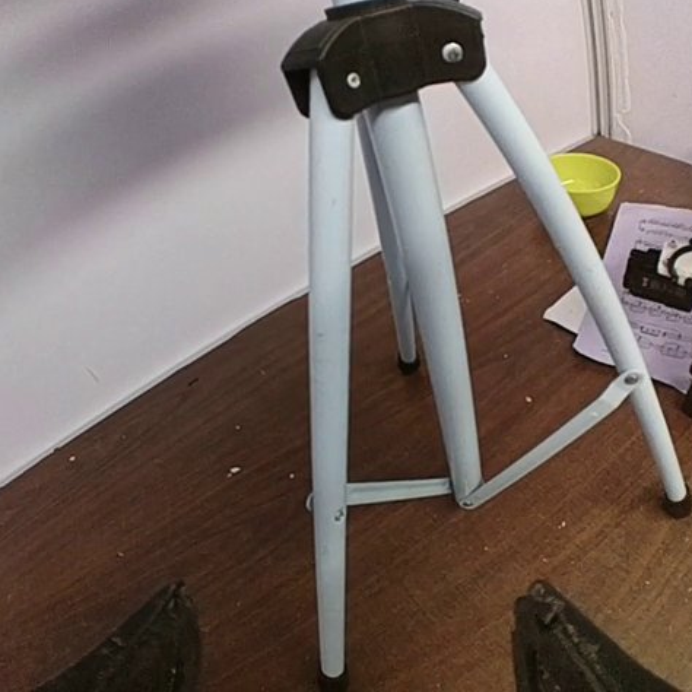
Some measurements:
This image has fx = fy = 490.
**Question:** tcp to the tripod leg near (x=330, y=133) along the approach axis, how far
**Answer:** 3.1 in.

